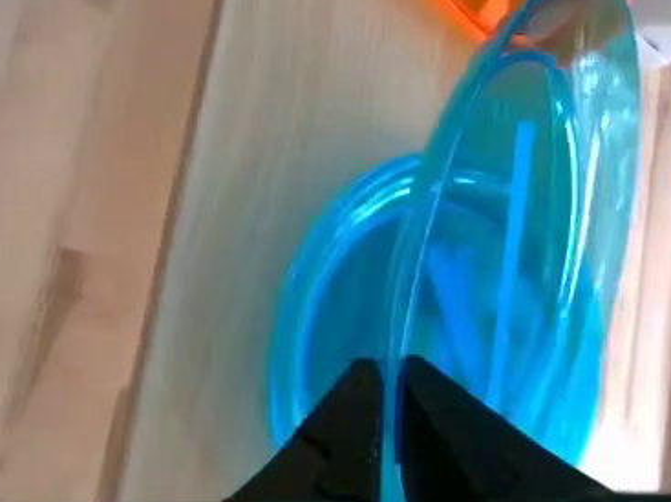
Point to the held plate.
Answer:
(540, 170)

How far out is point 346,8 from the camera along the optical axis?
0.723ft

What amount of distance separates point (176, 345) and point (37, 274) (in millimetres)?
150

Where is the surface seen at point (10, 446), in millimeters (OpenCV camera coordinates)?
(-155, 93, 276)

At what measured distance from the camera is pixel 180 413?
17.5cm

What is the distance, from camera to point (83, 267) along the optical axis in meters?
0.30

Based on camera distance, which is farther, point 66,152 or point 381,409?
point 66,152

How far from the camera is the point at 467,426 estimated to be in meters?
0.07

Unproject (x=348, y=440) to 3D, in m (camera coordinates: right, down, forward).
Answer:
(0.002, 0.023, 0.071)

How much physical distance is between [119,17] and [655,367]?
0.54 m

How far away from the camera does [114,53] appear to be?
12.48 inches

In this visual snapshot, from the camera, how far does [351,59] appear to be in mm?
220

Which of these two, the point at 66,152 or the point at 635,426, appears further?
the point at 635,426

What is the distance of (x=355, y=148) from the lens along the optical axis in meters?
0.22

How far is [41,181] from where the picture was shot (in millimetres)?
293

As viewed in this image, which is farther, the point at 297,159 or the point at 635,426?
the point at 635,426

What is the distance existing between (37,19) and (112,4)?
1.54 inches

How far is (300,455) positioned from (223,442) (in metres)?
0.12
